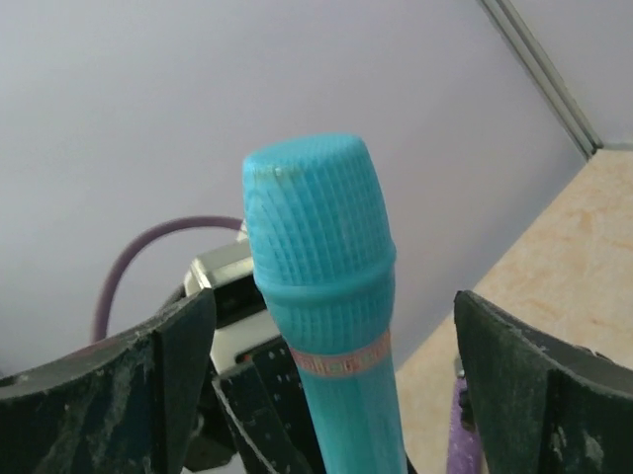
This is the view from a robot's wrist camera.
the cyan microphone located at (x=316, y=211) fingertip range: 44 millimeters
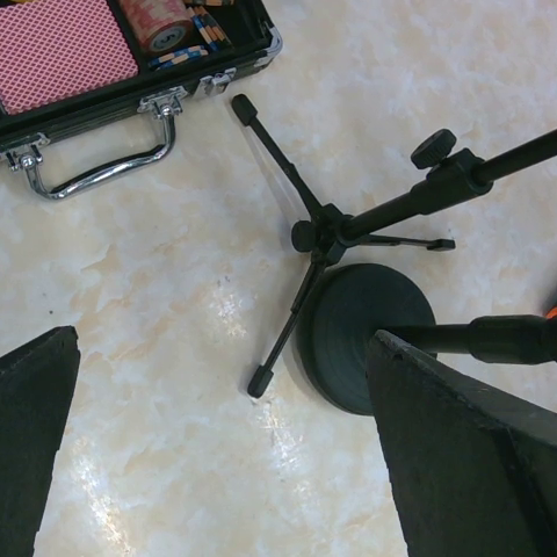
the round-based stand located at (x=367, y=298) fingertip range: 240 millimeters
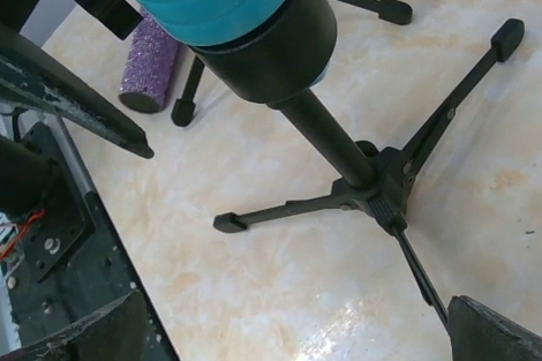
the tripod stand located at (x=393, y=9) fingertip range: 243 millimeters
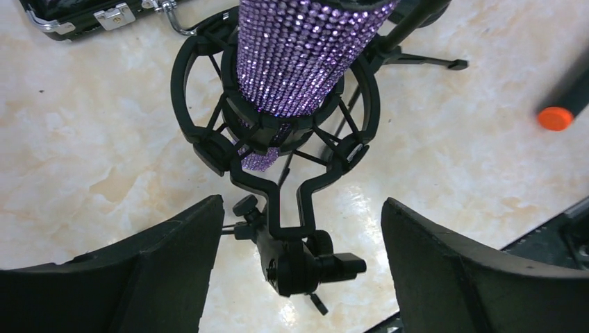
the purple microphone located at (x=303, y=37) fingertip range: 89 millimeters
